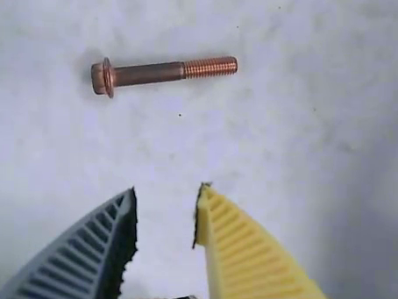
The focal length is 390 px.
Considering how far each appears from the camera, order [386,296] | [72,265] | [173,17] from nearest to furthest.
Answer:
[72,265], [173,17], [386,296]

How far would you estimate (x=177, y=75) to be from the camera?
0.216 metres

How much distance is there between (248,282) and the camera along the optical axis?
93 millimetres

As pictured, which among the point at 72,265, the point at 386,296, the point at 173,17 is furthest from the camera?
the point at 386,296

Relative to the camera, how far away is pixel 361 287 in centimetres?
27.2

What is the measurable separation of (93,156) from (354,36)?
164mm

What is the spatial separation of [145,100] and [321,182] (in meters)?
0.118

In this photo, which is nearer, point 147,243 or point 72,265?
point 72,265

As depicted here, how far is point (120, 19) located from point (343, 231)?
0.615 ft

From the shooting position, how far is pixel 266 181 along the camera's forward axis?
9.73 inches

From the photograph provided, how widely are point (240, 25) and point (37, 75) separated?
0.390 feet

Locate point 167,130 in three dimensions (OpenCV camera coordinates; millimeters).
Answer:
(-19, -11, 235)

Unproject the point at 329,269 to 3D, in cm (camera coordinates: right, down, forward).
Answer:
(8.4, 7.8, 26.7)

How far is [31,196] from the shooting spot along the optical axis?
24.4 centimetres

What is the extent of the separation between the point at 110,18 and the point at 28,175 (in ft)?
0.355

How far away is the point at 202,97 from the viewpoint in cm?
23.0

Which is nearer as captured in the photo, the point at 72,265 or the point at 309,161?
the point at 72,265

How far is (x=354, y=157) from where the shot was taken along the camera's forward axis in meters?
0.245

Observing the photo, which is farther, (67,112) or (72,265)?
(67,112)

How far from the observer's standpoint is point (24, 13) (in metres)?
0.212

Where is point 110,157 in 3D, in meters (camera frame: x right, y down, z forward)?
(-0.054, 0.005, 0.238)

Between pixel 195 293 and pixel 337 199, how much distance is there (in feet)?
0.361

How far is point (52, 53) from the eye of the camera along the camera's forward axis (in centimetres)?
21.9
